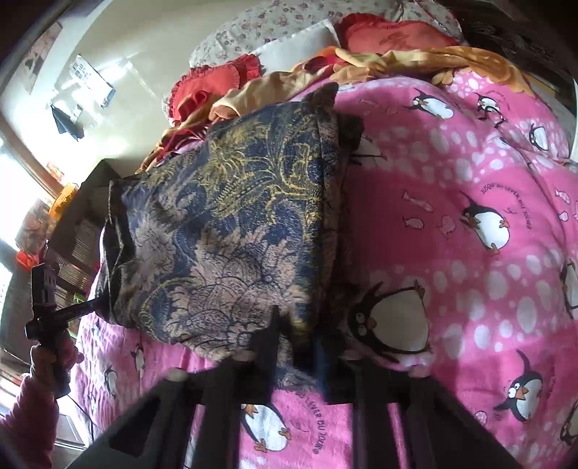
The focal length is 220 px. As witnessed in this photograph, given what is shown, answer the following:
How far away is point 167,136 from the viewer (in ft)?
1.124

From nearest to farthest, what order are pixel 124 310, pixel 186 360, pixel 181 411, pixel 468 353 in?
pixel 181 411 → pixel 468 353 → pixel 186 360 → pixel 124 310

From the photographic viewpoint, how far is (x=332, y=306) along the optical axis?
0.460ft

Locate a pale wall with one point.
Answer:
[137,47]

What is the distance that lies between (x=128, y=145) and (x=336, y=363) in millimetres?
1813

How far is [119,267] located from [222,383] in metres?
0.312

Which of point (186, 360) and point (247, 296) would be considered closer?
point (247, 296)

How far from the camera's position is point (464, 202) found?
0.137 metres

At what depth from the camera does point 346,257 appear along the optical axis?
0.474 ft

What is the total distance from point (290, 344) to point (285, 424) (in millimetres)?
66

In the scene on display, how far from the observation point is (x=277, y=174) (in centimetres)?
14.5

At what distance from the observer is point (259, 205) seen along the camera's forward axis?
155mm

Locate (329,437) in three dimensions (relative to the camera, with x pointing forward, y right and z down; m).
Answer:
(0.100, 0.023, 0.110)

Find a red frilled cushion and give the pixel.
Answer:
(393, 34)

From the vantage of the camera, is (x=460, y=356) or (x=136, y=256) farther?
(x=136, y=256)

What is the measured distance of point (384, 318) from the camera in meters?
0.122

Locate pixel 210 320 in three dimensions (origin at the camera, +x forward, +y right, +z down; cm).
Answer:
(16.0, -6.2, 5.0)

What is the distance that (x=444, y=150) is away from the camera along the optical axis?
14.7 centimetres

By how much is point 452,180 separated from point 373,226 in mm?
93
